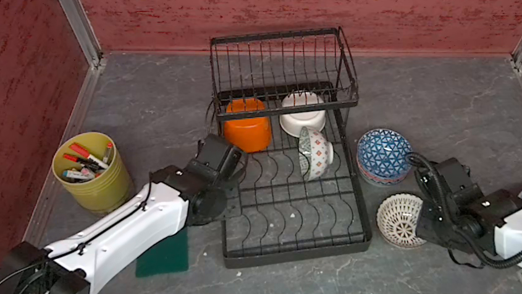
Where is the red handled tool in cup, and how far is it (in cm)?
(88, 166), 90.6 cm
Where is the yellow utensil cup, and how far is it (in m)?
(89, 164), 0.902 m
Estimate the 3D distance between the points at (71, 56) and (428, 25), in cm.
94.3
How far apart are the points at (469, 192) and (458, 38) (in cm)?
65.9
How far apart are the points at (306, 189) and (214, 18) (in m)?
0.51
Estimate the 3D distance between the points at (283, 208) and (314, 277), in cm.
15.5
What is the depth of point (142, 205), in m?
0.56
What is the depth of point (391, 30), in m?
1.21
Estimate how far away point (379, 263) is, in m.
0.88
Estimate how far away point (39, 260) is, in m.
0.46
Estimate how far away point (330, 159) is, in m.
0.94
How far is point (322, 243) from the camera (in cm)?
89.6
